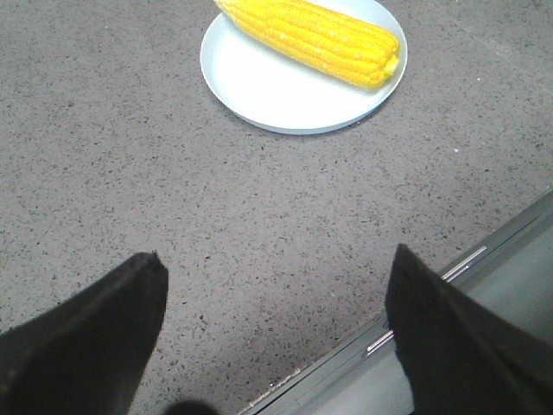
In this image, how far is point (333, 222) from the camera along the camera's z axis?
315 mm

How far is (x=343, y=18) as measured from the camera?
357 millimetres

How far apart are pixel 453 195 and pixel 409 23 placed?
0.193 metres

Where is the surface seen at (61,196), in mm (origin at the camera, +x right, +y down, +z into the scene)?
(-170, 7, 338)

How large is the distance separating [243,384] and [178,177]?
6.38 inches

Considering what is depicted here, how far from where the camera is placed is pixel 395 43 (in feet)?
1.134

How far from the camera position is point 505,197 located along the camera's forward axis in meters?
0.318

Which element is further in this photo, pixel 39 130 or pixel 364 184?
pixel 39 130

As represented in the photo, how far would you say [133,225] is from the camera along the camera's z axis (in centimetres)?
32.2

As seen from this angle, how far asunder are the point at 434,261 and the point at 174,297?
0.596 feet

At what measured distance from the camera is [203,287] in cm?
29.5

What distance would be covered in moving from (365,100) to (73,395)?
32.9 cm

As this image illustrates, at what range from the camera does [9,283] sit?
30.4 centimetres

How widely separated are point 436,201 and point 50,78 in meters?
0.363

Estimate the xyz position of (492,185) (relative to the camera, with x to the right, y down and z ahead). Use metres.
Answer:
(0.164, -0.002, 0.324)

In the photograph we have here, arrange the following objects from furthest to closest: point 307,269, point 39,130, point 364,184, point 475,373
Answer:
point 39,130 > point 364,184 > point 307,269 > point 475,373

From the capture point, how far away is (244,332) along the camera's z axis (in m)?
0.278

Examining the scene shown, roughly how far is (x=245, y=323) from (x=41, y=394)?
8.75 inches

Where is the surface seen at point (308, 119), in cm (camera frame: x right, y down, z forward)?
(2.6, -5.8, 35.9)

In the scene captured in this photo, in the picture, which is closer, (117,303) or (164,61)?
(117,303)

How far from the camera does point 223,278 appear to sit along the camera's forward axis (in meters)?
0.297

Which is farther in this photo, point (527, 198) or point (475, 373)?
point (527, 198)

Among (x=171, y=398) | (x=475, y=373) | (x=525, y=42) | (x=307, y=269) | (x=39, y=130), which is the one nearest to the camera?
(x=475, y=373)
